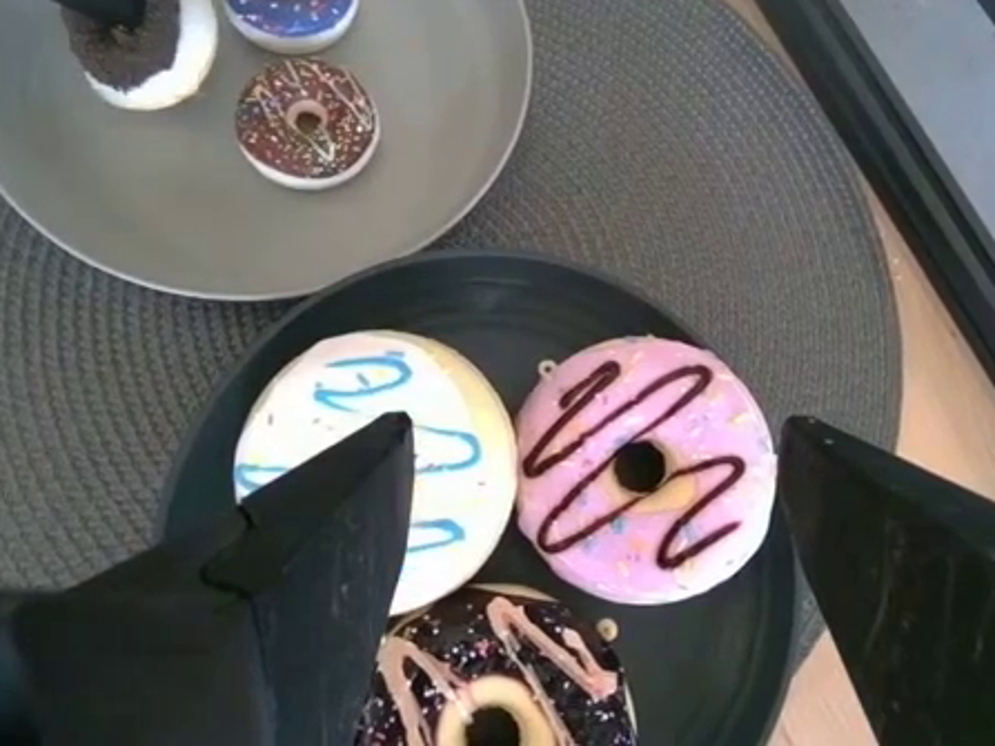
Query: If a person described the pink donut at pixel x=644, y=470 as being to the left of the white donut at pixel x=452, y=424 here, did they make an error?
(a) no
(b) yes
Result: (b)
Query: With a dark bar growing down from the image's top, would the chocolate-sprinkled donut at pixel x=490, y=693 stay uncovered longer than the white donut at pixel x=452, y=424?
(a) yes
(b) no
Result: (a)
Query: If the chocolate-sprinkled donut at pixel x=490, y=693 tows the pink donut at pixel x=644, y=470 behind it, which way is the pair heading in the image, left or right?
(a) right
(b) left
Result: (b)
